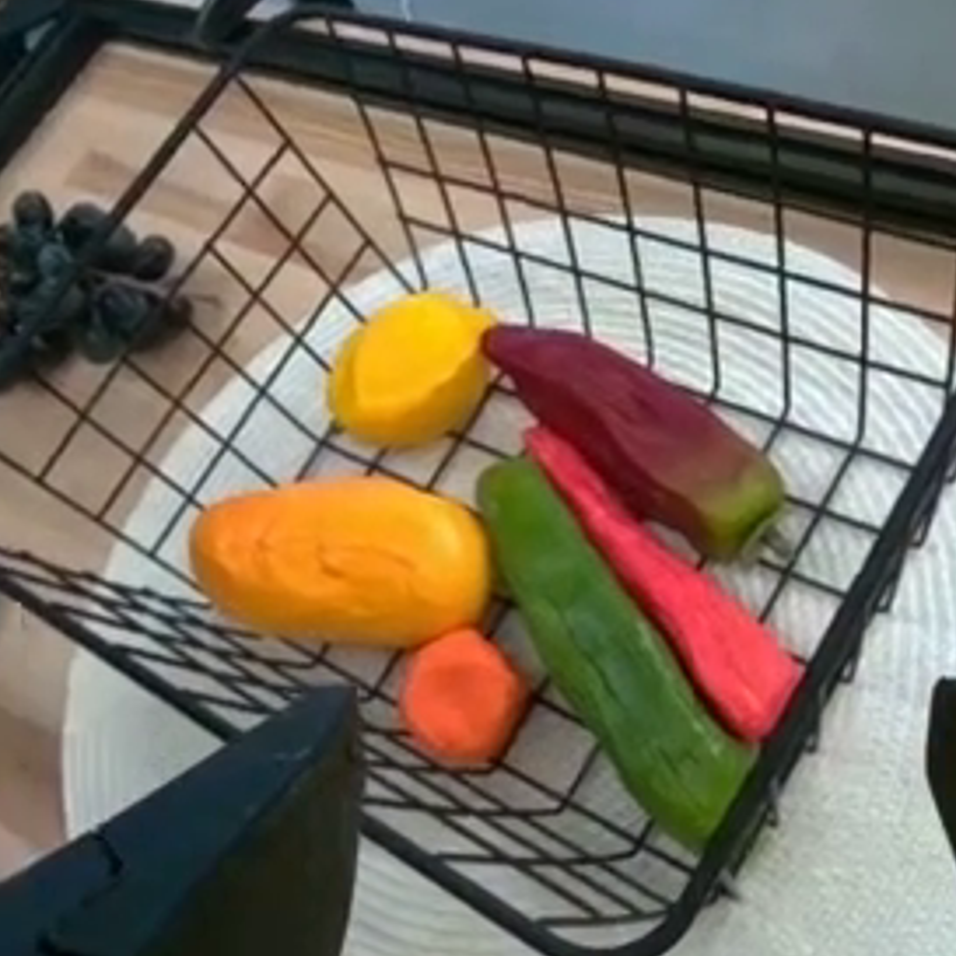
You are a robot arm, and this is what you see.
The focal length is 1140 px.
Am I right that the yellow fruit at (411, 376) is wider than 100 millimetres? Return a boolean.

false

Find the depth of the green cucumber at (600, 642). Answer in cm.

The camera is 35.3 centimetres from the green cucumber at (600, 642).

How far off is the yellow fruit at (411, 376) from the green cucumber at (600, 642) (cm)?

Roughly 13.6 centimetres.

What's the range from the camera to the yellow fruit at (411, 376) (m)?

It's roughly 0.426 metres from the lens.

